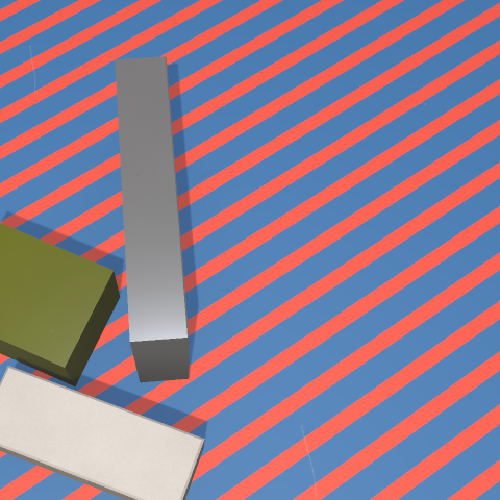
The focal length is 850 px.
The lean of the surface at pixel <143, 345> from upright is 1 deg.
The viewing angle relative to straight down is 22 deg.
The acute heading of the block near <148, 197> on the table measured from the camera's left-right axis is 84 deg.
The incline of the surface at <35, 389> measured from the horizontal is 0 deg.
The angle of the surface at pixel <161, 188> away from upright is 90 deg.
